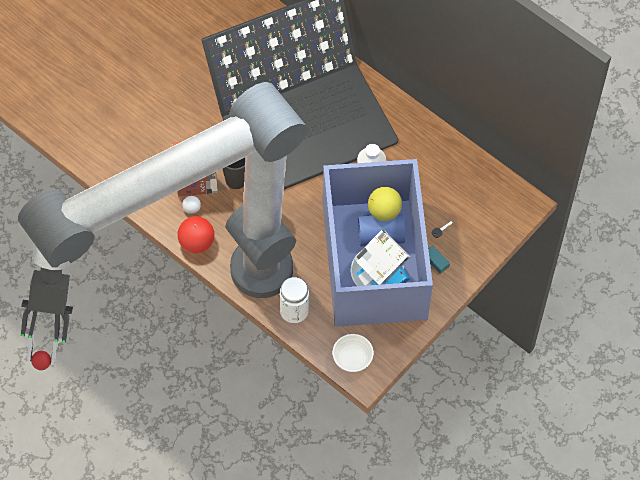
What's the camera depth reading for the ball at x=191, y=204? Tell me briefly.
The ball at x=191, y=204 has a depth from the camera of 4.33 m.

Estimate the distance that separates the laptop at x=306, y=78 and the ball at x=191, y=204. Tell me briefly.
The laptop at x=306, y=78 and the ball at x=191, y=204 sit about 0.42 m from each other.

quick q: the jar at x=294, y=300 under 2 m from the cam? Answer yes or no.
No

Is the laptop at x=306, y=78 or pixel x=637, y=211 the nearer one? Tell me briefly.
Depth-wise, of the laptop at x=306, y=78 and pixel x=637, y=211, the nearer is the laptop at x=306, y=78.

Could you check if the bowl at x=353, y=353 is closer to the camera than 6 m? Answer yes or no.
Yes

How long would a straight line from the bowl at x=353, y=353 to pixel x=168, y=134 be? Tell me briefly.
As the crow flies, the bowl at x=353, y=353 to pixel x=168, y=134 is 0.68 m.

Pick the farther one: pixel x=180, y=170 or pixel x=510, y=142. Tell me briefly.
For pixel x=180, y=170 versus pixel x=510, y=142, the deeper object is pixel x=510, y=142.

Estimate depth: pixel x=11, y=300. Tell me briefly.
Pixel x=11, y=300 lies at roughly 5.22 m from the camera.

